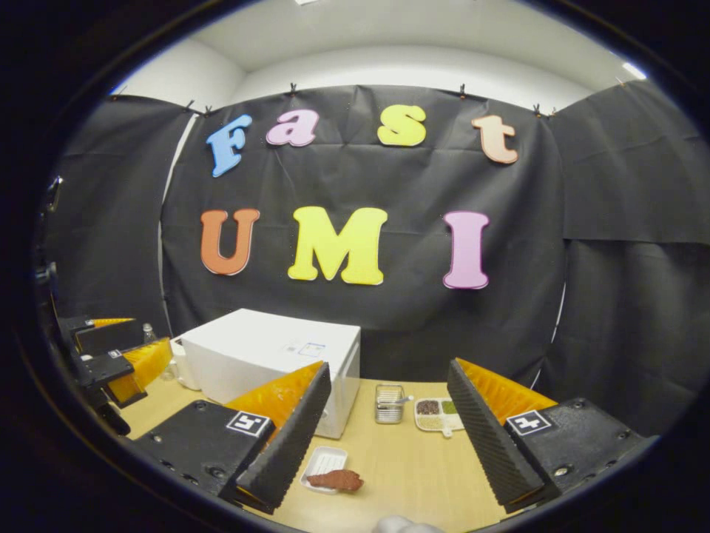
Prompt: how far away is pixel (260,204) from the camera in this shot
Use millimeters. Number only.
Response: 885

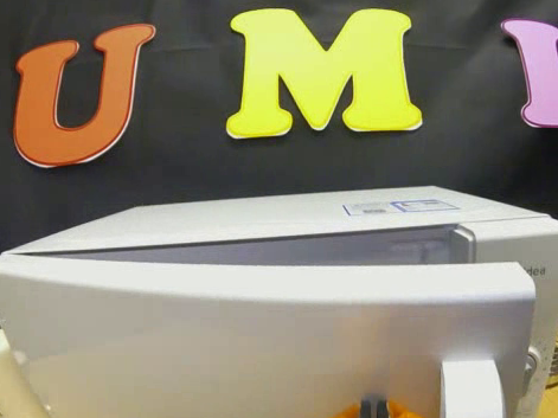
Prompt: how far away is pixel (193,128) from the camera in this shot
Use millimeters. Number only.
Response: 608

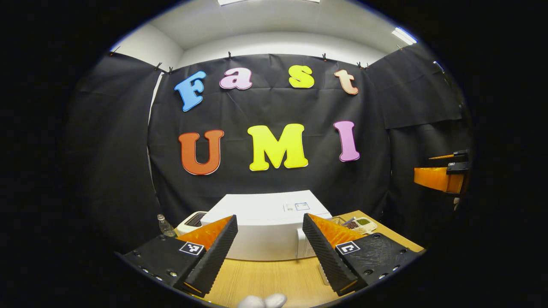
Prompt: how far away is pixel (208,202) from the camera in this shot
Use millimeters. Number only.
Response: 699

